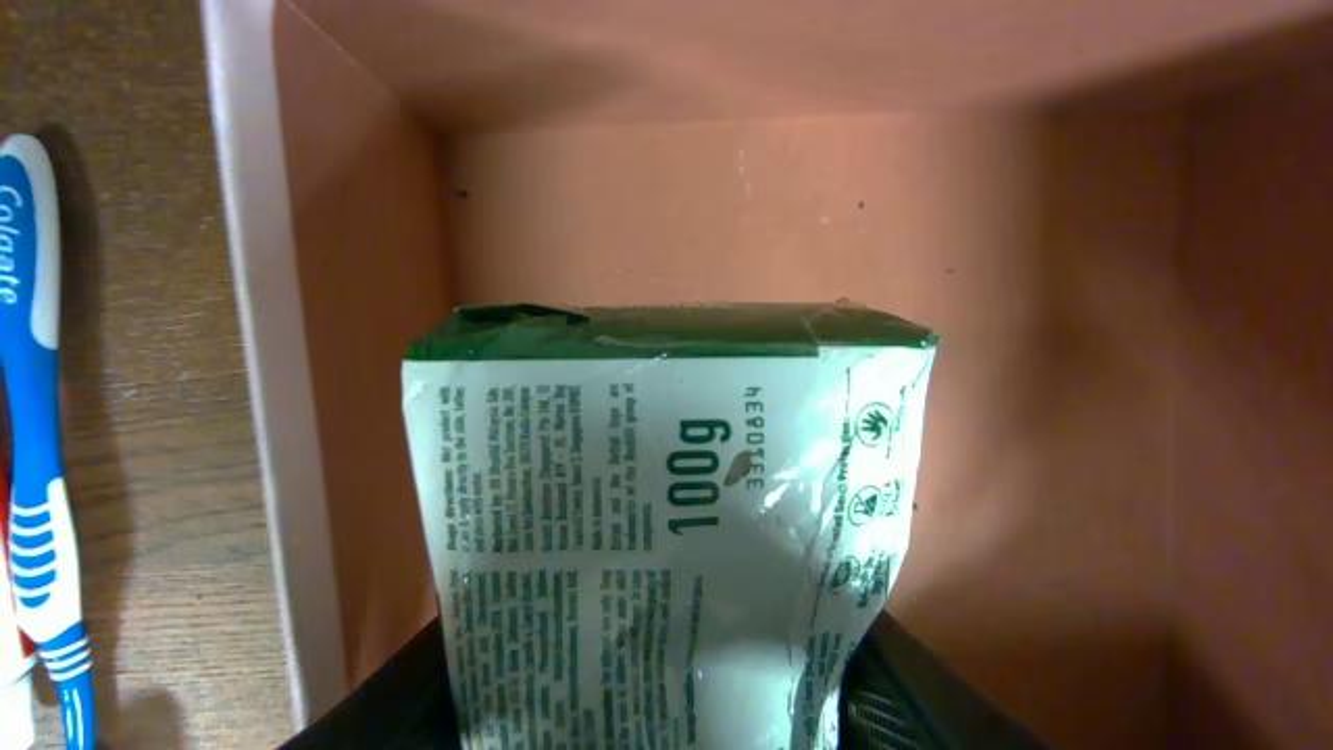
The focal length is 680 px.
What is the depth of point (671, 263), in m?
0.17
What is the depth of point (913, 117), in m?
0.17
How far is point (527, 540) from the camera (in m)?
0.06
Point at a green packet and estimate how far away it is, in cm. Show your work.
Position in the image: (669, 448)
Endpoints: (425, 525), (909, 525)
Apparent size = 909 - 425 = 484 px
Actual size ~ 4.7 cm
Distance from the camera = focal length * actual size / apparent size = 680 * 4.7 / 484 = 6.6 cm
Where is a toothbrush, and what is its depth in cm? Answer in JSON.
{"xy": [44, 551], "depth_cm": 15.7}
